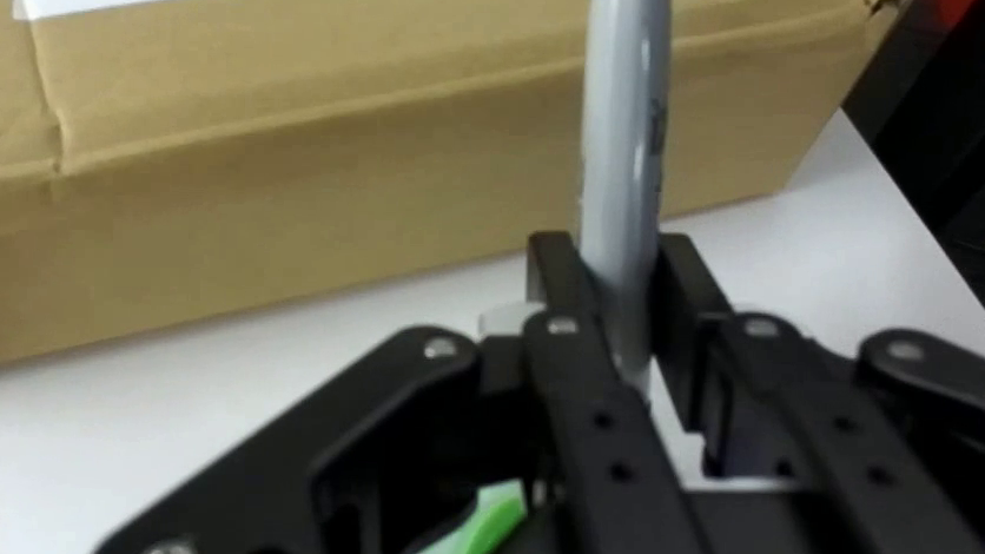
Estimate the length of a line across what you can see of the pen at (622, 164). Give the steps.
True size: about 1.4 cm
Opposite edges: (582, 162), (661, 166)
Size in the image = sqrt((661 - 582)^2 + (166 - 162)^2) = 79 px
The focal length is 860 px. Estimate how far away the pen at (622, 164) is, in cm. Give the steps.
Distance from the camera = focal length * true size / size in the image = 860 * 1.4 / 79 = 15.2 cm
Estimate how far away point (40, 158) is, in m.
0.184
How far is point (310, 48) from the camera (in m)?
0.206
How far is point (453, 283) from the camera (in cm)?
26.9
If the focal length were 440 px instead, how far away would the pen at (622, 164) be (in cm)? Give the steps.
Distance from the camera = focal length * true size / size in the image = 440 * 1.4 / 79 = 7.8 cm
